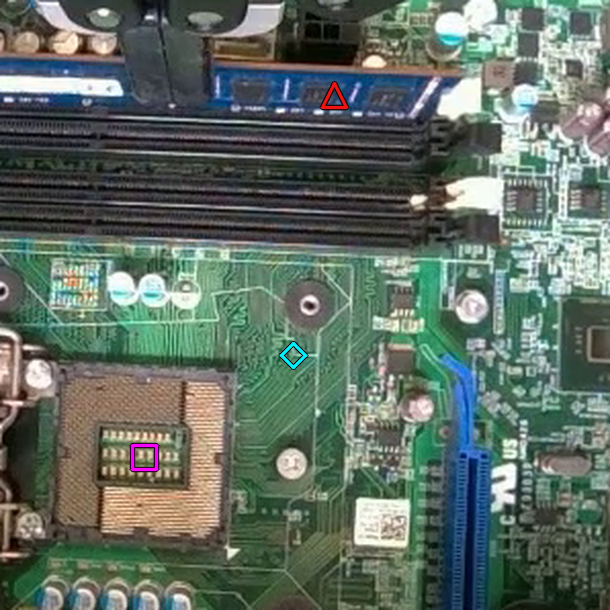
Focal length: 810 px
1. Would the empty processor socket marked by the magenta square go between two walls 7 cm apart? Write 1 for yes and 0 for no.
1
